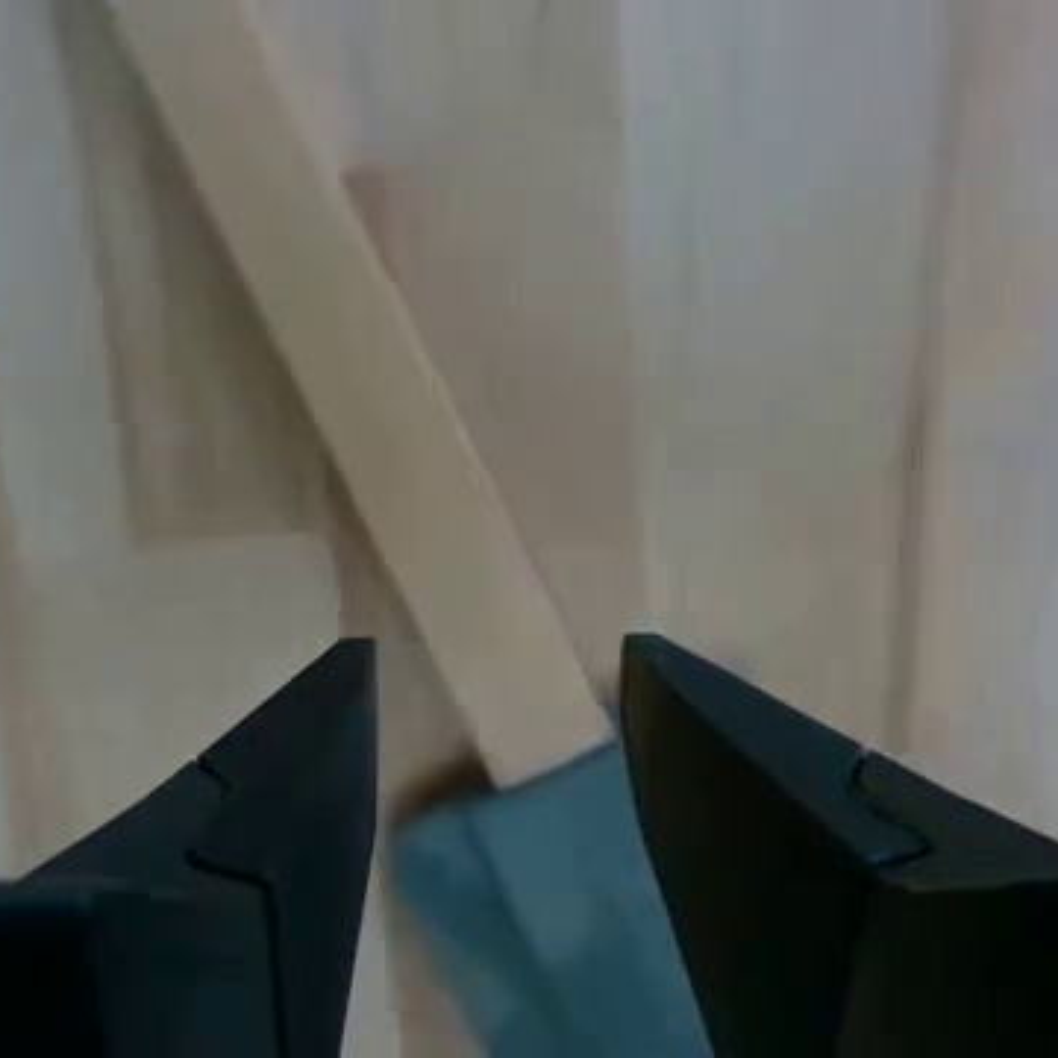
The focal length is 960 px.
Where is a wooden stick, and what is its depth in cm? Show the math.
Location: (330, 304)
Endpoints: (302, 398), (418, 340)
Apparent size = sqrt((418 - 302)**2 + (398 - 340)**2) = 130 px
Physical size ~ 1.8 cm
Distance from the camera = focal length * physical size / apparent size = 960 * 1.8 / 130 = 13.3 cm
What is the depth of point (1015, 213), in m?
0.13
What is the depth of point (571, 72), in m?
0.12
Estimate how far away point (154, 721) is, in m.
0.14
